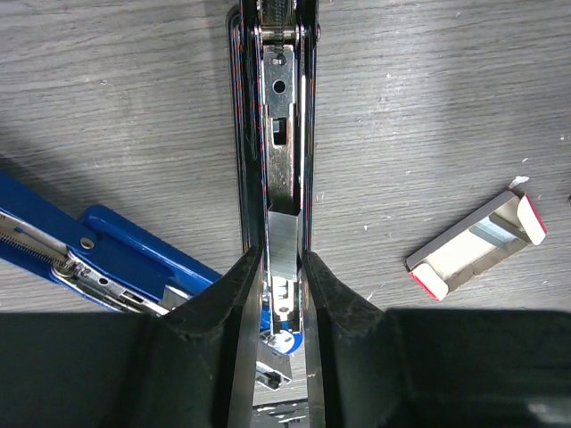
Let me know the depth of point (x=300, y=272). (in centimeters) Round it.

15

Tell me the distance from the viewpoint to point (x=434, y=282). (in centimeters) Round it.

21

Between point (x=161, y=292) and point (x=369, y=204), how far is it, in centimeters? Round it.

11

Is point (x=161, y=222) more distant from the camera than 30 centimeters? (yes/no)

No

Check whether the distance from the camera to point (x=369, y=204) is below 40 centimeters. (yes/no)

Yes

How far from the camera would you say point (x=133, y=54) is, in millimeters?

129

